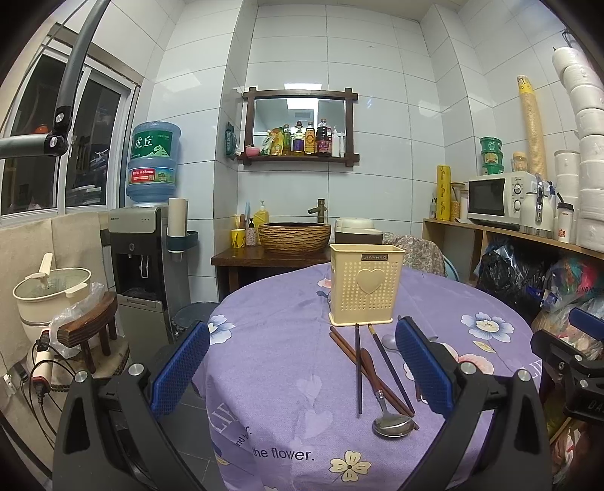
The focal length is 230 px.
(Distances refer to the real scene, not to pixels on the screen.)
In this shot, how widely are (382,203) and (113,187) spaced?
5.356ft

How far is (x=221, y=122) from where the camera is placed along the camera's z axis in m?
1.03

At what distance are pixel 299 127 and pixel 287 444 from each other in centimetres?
151.3

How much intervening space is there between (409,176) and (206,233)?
1.34m

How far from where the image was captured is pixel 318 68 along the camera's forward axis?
128.3cm

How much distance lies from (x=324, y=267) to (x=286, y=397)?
60.9 centimetres

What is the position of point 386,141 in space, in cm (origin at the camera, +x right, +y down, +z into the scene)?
(57.6, -77.1, 138.6)

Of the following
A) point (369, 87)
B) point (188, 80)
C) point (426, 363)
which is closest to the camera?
point (426, 363)

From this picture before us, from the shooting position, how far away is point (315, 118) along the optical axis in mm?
1373

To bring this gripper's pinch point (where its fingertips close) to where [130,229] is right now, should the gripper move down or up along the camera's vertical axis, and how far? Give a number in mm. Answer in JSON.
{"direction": "up", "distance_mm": 139}

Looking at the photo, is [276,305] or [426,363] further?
[276,305]

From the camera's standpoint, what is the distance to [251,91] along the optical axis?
129.2 centimetres

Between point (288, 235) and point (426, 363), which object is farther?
point (288, 235)

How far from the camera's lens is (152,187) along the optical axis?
853 millimetres

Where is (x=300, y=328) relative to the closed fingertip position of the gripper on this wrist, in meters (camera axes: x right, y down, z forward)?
(-0.004, 0.111, 0.305)

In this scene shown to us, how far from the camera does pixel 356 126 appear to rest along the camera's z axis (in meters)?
1.37

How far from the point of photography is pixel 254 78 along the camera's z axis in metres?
1.30

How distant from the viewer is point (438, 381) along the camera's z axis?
6.3cm

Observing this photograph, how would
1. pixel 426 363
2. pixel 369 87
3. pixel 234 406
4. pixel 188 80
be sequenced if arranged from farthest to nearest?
pixel 369 87
pixel 188 80
pixel 234 406
pixel 426 363

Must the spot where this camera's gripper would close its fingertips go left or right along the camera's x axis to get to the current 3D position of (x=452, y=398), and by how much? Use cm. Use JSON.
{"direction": "right", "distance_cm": 5.0}

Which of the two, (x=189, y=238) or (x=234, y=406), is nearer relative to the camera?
(x=234, y=406)

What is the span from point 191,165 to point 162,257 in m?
0.50

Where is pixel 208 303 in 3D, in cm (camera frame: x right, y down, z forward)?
(-49.1, 25.9, 112.4)

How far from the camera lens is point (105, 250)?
2.646 ft

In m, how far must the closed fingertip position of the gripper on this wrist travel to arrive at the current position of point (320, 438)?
0.17

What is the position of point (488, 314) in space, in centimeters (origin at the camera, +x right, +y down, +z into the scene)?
(46.7, 15.4, 42.9)

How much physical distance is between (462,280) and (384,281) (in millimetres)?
1184
